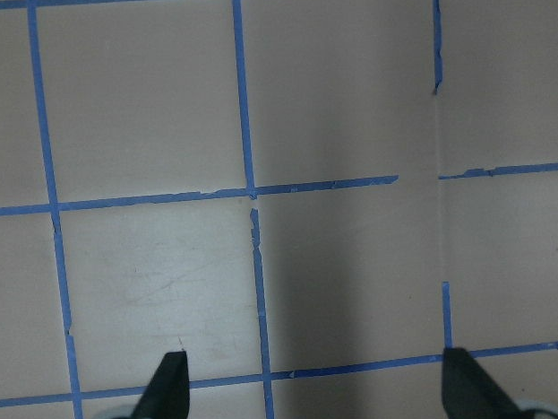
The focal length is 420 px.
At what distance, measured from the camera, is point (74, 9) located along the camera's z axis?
1.604 feet

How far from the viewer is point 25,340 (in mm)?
516

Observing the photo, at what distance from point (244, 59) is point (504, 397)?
0.468 m

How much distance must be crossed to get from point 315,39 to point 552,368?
534 mm

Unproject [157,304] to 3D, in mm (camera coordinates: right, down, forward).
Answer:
(-153, 119, 521)

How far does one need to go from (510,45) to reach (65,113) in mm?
555

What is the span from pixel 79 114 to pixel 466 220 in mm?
498

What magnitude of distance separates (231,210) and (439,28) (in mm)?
342

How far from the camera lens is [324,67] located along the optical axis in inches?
20.07

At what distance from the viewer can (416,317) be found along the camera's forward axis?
54.1 centimetres

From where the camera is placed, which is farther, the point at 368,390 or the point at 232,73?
the point at 368,390

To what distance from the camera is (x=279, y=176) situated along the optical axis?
51.7cm

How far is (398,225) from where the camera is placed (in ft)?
1.738

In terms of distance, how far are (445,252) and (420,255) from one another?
3.3cm

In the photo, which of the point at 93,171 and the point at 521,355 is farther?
the point at 521,355

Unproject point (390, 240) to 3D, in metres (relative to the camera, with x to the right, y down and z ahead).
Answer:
(0.143, 0.040, 0.531)

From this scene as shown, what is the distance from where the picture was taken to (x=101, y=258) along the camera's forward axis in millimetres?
513

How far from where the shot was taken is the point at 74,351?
20.49 inches

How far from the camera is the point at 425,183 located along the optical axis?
0.527 meters

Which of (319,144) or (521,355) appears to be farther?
(521,355)

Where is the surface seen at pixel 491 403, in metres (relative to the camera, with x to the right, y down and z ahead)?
(0.057, 0.052, 0.110)
